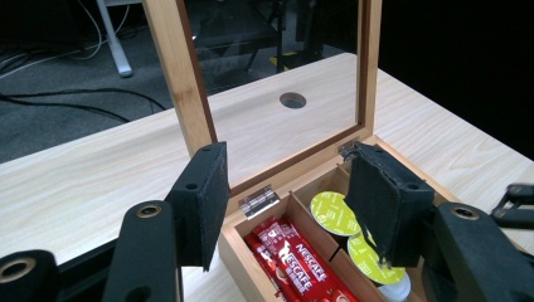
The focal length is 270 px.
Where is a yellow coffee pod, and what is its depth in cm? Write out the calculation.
Position in the image: (334, 217)
Endpoints: (320, 192), (346, 236)
Apparent size = sqrt((346 - 320)^2 + (236 - 192)^2) = 51 px
Real size: about 5.0 cm
Distance from the camera = focal length * real size / apparent size = 270 * 5.0 / 51 = 26.5 cm
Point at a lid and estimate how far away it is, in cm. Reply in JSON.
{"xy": [297, 112], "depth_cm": 27.2}
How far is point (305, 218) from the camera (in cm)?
26.8
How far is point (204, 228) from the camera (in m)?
0.08
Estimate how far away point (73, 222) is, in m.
0.31
